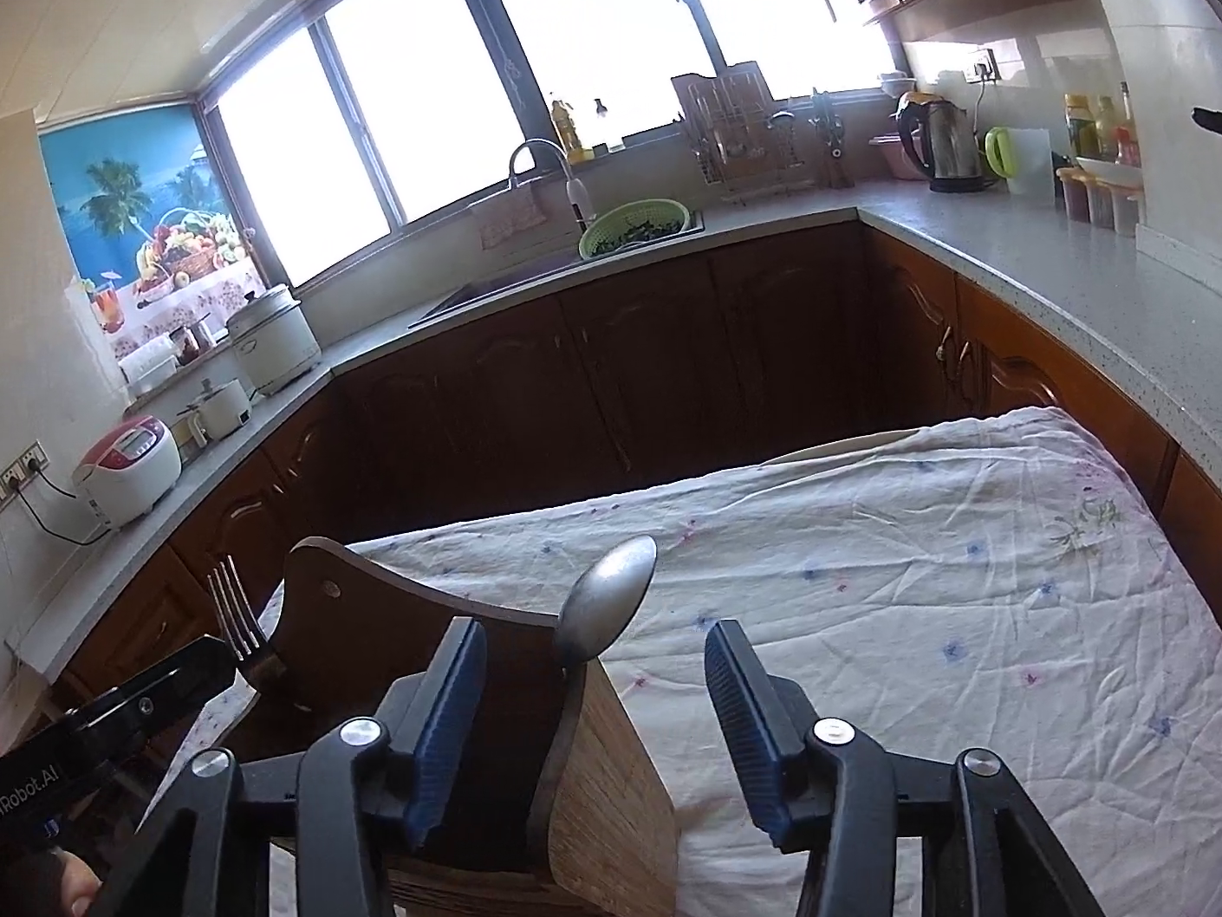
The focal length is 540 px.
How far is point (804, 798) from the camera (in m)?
0.066
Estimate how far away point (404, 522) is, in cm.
161.3
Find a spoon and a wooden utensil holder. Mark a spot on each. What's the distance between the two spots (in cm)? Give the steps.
Spoon: pixel (610, 600), depth ≈ 11.8 cm
Wooden utensil holder: pixel (493, 730), depth ≈ 15.0 cm
Gap across the image ≈ 5.9 cm
Depth gap = 15.0 − 11.8 = 3.2 cm
Straight-line distance = √(gap across the image² + depth gap²) = √(5.9² + 3.2²) = 6.7 cm
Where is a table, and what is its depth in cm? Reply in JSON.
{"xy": [926, 634], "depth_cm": 23.5}
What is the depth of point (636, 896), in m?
0.137
